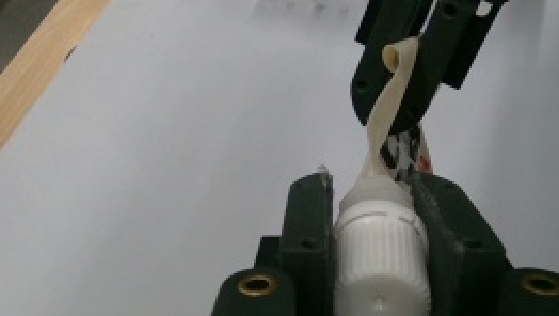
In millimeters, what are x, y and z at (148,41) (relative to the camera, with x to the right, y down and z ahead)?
(-117, -105, 439)

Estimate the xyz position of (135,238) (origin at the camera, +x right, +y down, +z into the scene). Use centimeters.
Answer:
(-10.0, 5.7, 33.4)

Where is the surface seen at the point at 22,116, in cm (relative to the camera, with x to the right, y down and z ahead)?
(-23.7, -3.8, 45.5)

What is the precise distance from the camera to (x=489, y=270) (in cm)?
7.1

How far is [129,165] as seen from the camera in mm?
369

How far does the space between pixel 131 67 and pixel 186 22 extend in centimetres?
6.5

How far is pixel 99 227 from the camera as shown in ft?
1.136

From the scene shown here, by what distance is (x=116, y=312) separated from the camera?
30.8cm

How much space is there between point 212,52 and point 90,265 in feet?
0.654

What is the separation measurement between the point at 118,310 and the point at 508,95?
308 millimetres

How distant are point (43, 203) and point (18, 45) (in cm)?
135.3

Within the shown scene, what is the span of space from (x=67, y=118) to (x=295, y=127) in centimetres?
20.0

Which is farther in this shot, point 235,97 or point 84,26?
point 84,26

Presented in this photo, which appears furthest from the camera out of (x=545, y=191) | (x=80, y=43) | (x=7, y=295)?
(x=80, y=43)

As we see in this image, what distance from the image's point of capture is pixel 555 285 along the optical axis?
0.218ft

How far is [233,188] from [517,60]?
9.10 inches

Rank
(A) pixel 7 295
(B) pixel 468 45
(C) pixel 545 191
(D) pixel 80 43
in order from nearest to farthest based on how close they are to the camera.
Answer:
(B) pixel 468 45
(C) pixel 545 191
(A) pixel 7 295
(D) pixel 80 43

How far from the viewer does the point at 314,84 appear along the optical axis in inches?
14.52

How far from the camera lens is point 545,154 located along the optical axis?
0.292 meters

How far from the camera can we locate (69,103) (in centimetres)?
42.0

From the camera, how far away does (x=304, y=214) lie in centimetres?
9.0

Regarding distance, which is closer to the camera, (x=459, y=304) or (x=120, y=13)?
(x=459, y=304)

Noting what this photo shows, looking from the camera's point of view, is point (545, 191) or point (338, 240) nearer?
point (338, 240)
